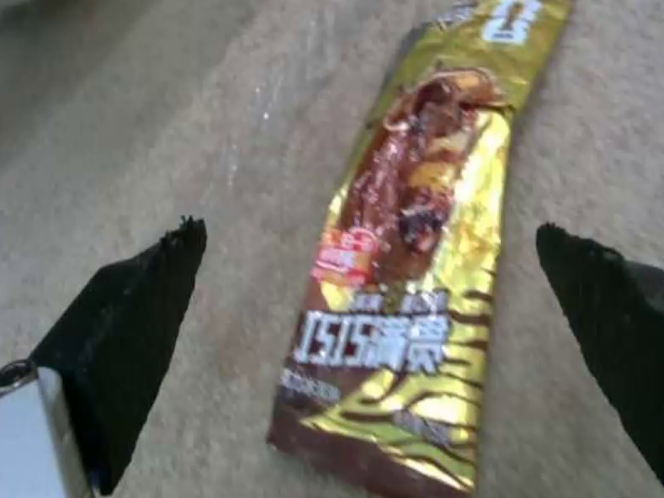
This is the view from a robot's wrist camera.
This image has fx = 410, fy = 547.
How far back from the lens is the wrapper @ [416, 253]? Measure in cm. 15.9 cm
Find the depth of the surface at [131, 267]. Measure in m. 0.093 m
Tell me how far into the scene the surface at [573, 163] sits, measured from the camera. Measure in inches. 6.3 in
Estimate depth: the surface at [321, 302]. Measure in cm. 16.6 cm
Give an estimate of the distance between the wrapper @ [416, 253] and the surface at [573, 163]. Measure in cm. 6.9 cm
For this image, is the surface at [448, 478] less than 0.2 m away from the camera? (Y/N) Y
